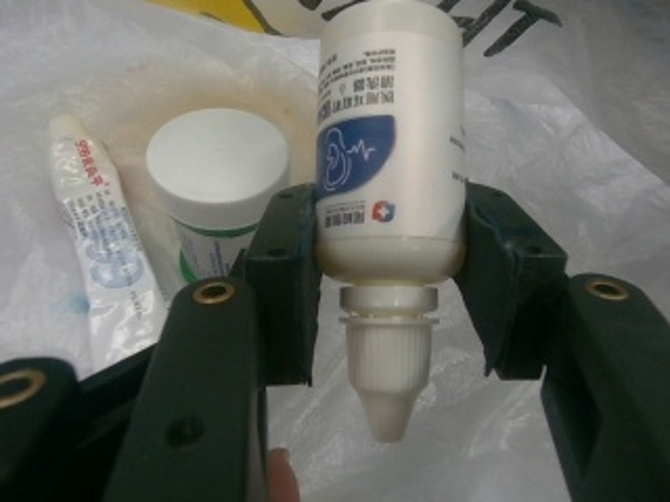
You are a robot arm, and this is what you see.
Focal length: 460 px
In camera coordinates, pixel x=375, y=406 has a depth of nine centimetres.
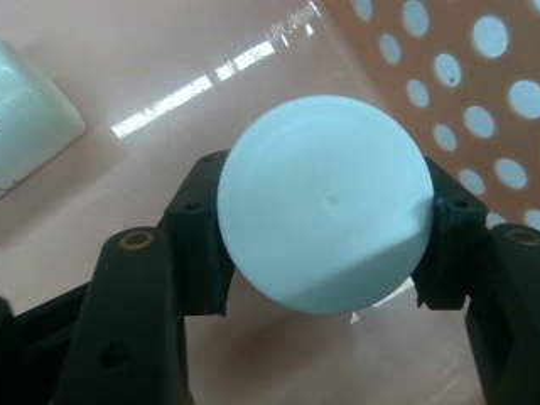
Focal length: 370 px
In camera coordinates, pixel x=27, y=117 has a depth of nine centimetres.
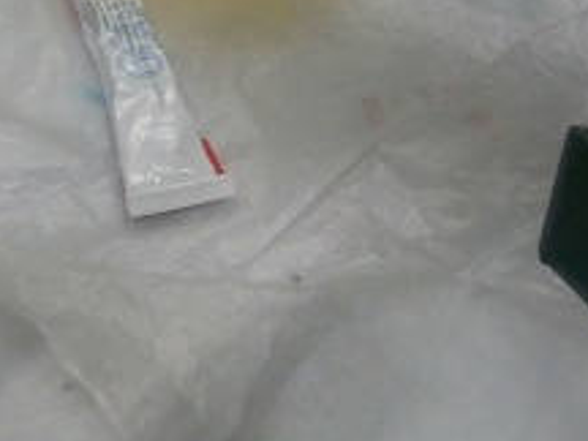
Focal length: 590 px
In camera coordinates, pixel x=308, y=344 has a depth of seventeen centimetres.
